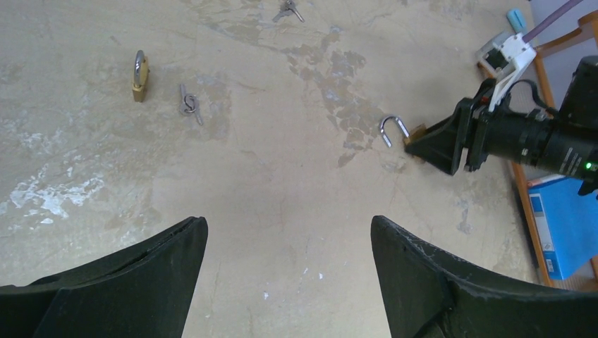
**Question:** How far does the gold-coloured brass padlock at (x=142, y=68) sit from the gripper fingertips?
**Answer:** 22.1 centimeters

